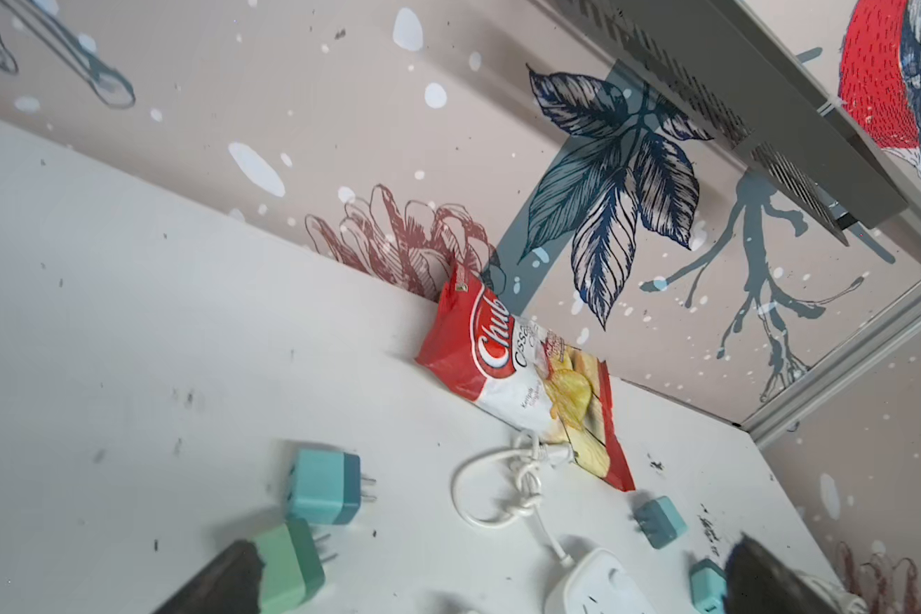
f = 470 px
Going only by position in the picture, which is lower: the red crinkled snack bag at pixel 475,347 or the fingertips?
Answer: the fingertips
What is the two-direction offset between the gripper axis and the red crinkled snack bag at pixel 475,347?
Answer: left: 0.9 centimetres, then down: 17.4 centimetres
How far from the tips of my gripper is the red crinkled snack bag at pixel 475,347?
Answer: 38.4 centimetres
